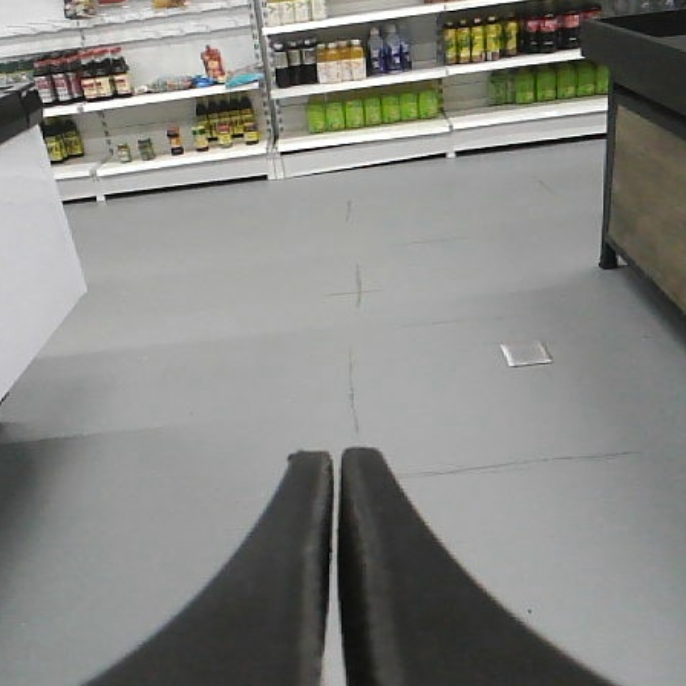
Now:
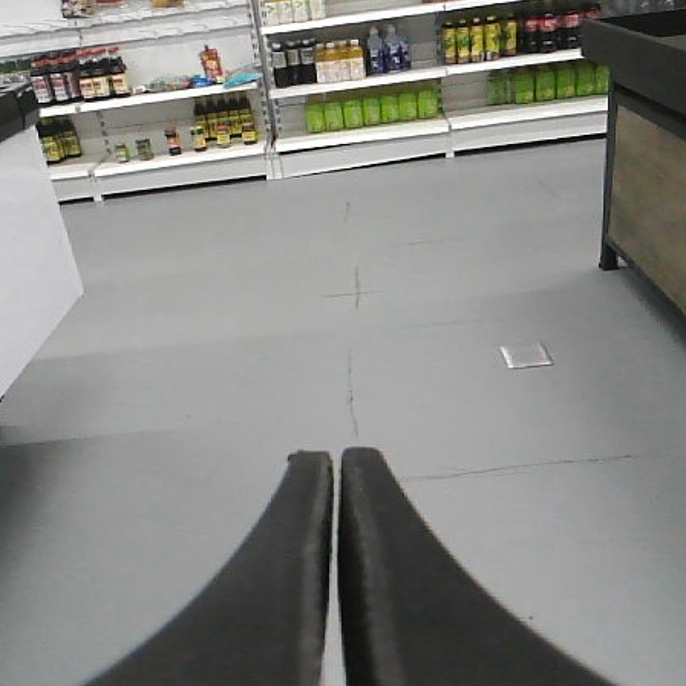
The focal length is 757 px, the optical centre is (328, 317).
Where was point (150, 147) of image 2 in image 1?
[152, 147]
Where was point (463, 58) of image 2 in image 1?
[464, 59]
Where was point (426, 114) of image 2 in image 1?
[427, 114]
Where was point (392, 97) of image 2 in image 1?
[393, 97]
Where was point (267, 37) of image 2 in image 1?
[268, 37]
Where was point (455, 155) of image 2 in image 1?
[456, 155]
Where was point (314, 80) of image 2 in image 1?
[316, 80]
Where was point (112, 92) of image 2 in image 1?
[114, 92]
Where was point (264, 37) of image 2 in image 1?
[265, 37]
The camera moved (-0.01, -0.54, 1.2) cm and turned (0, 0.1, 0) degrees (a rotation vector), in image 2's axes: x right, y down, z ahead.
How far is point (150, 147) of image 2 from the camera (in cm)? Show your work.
Match in image 1: (152, 147)
Lens distortion: small
Corrected for the turn = (152, 147) rotated by (0, -0.1, 0) degrees = (151, 147)
Parallax in x = 151 - 150 = 1 px, too small to triangulate
Depth: about 401.0 cm
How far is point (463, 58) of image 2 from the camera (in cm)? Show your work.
Match in image 1: (464, 59)
Lens distortion: small
Corrected for the turn = (464, 59) rotated by (0, -0.1, 0) degrees = (463, 59)
Parallax in y = 59 - 58 = 1 px, too small to triangulate
Depth: about 383.8 cm
